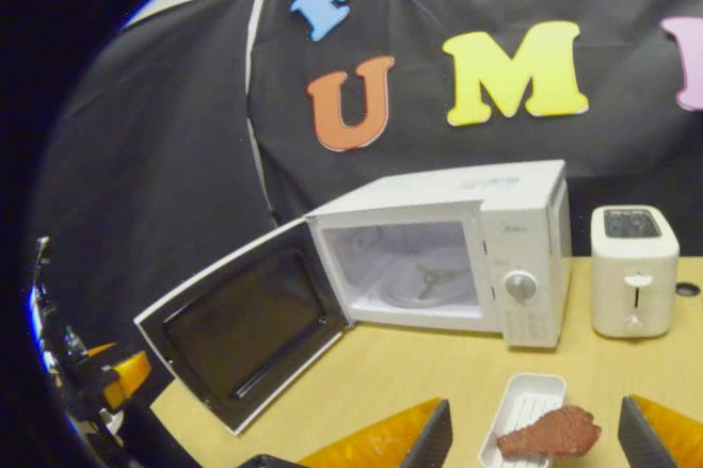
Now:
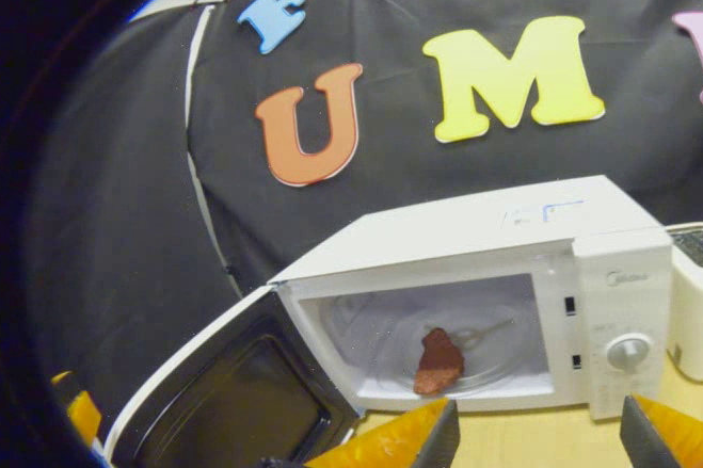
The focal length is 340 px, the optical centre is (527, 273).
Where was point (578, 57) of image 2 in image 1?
[570, 58]
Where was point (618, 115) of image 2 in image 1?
[600, 111]
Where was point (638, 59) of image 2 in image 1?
[624, 61]
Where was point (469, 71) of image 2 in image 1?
[478, 68]
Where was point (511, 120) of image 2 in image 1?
[508, 111]
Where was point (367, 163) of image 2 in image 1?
[395, 138]
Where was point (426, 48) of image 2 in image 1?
[445, 46]
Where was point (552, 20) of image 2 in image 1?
[551, 25]
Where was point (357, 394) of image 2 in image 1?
[351, 307]
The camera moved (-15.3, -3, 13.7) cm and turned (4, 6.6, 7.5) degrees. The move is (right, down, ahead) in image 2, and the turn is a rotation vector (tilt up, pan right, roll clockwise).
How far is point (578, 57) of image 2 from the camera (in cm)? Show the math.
Match in image 1: (570, 58)
Lens distortion: too large to triangulate
Estimated depth ≈ 58.1 cm
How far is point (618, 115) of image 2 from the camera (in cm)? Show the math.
Match in image 1: (600, 111)
Lens distortion: too large to triangulate
Estimated depth ≈ 62.4 cm
